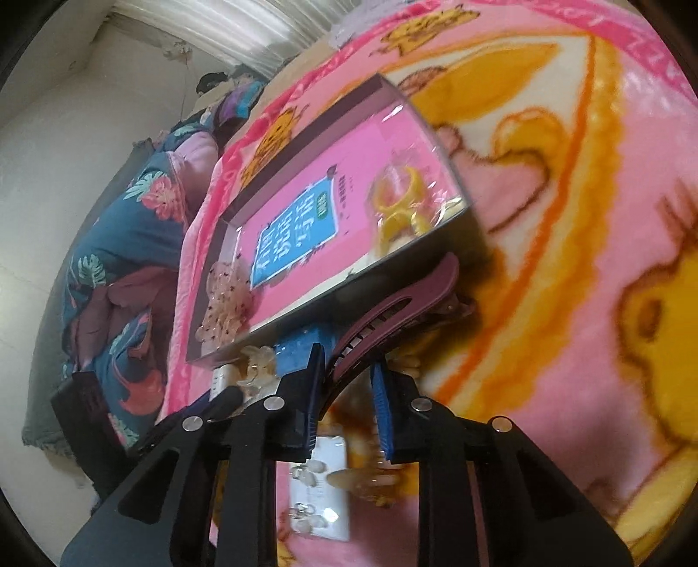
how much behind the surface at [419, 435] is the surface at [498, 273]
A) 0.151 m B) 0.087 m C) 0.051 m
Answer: C
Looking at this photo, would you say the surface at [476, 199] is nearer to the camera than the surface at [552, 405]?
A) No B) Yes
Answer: A
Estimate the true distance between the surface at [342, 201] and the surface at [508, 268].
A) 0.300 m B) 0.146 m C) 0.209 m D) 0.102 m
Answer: B
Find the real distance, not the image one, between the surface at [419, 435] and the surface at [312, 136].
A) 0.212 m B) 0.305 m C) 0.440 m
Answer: B
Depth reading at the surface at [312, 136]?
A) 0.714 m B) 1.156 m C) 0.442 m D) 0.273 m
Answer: D
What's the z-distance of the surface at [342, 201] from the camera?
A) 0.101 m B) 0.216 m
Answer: B
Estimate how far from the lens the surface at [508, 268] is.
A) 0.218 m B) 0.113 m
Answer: B
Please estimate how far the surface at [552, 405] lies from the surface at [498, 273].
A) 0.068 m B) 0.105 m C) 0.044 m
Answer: A
